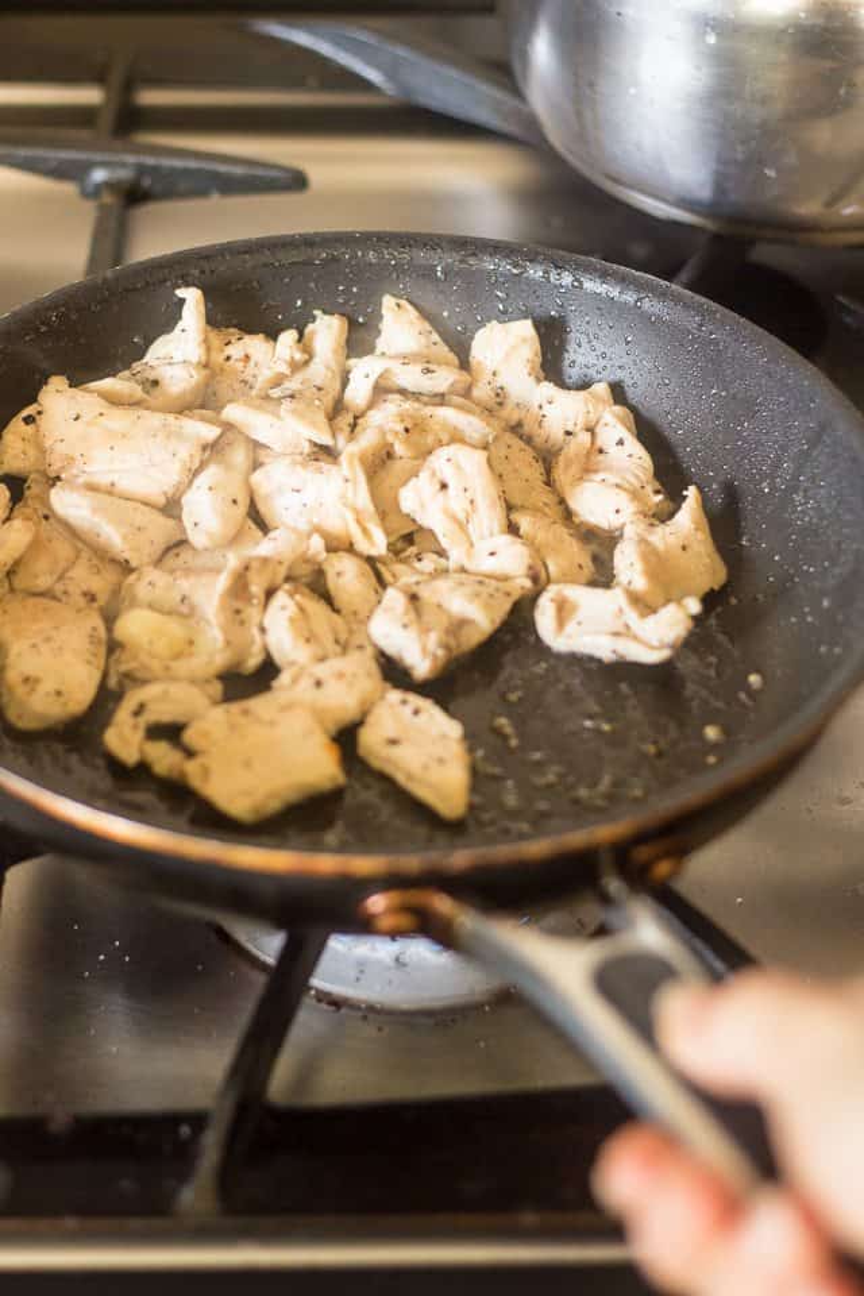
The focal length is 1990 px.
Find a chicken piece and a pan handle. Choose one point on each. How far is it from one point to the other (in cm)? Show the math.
Chicken piece: at (119, 444), depth ≈ 66.4 cm
Pan handle: at (604, 1013), depth ≈ 47.2 cm
Offset in the image plane ≈ 21.2 cm
Depth offset = 66.4 − 47.2 = 19.2 cm
Straight-line distance = √(offset in the image plane² + depth offset²) = √(21.2² + 19.2²) = 28.6 cm
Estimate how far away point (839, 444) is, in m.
0.637
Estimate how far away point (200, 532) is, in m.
0.654
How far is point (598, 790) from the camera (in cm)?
59.0
